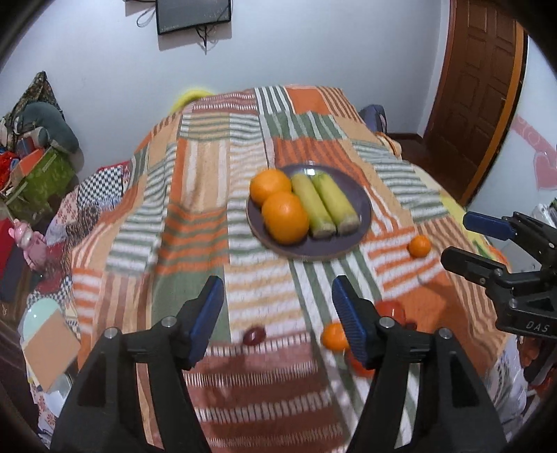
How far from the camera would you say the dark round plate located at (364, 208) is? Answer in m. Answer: 0.318 m
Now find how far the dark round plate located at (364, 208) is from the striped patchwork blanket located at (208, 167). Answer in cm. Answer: 30.4 cm
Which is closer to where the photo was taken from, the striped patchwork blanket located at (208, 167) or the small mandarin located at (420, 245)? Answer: the small mandarin
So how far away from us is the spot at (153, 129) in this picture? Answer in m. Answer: 0.487 m
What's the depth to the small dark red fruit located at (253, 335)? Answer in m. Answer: 0.200 m
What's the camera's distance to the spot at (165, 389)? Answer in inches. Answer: 1.6 in
